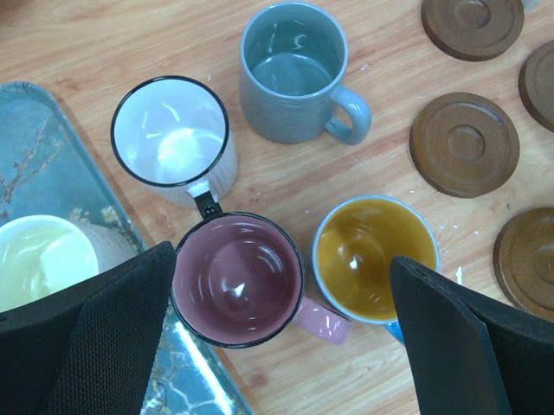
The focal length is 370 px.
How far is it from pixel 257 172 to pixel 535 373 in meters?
0.325

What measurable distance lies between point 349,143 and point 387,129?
0.059 meters

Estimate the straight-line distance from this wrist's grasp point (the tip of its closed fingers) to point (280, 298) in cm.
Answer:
19.4

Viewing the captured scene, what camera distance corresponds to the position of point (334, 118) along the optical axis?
353 millimetres

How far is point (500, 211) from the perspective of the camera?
0.369 meters

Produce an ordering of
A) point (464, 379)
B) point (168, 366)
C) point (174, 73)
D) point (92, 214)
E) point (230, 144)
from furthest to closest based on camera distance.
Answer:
point (174, 73)
point (92, 214)
point (168, 366)
point (230, 144)
point (464, 379)

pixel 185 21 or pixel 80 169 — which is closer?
pixel 80 169

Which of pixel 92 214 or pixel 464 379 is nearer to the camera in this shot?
pixel 464 379

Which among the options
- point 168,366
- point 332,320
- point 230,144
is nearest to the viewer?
point 332,320

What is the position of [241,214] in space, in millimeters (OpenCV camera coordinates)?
(-23, 5, 245)

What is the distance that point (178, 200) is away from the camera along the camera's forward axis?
315mm

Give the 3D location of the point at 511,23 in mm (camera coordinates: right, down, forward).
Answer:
(255, -201, 401)

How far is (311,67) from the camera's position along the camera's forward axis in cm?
38.5

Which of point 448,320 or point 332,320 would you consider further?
point 332,320

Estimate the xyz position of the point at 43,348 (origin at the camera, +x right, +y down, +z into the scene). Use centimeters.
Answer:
(-4.4, 2.7, 7.0)

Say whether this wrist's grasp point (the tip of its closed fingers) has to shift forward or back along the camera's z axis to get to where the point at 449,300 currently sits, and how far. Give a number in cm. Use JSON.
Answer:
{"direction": "back", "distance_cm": 5.5}

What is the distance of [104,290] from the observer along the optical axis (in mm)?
96

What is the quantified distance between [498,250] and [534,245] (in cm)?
3.6

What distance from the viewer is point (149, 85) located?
0.285m

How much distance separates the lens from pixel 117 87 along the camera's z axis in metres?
0.390

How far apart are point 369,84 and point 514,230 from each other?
8.14 inches

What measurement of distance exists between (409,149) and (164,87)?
0.793 ft

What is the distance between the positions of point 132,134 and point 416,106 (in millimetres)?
281

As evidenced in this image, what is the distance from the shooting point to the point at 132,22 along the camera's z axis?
1.329 feet

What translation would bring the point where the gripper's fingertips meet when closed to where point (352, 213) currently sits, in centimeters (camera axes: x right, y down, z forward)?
(5.6, -1.6, 13.5)

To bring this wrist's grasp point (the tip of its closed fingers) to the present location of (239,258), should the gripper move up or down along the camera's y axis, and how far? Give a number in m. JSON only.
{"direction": "down", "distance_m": 0.027}

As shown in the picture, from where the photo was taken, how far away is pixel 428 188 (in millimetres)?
373
